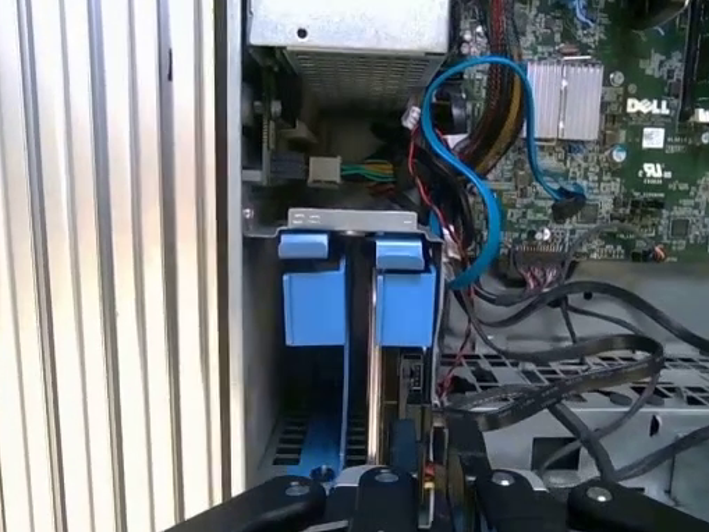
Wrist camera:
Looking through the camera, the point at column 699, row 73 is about 29.5 centimetres away.
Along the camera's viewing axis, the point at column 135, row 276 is 35.2 centimetres out.
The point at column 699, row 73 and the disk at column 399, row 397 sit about 25.4 centimetres from each other.
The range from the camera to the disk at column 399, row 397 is 20.3 centimetres.
